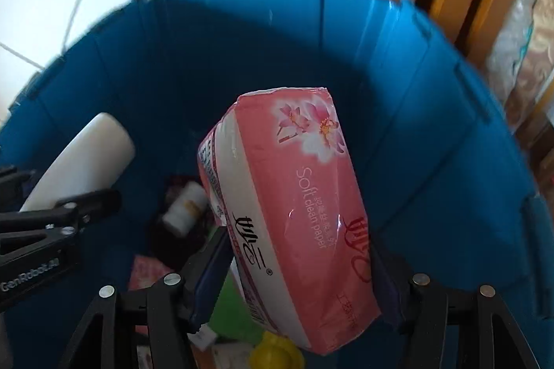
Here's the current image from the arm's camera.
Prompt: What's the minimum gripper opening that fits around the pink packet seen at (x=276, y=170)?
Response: 0.060 meters.

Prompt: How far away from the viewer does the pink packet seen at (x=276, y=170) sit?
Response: 0.089 meters.

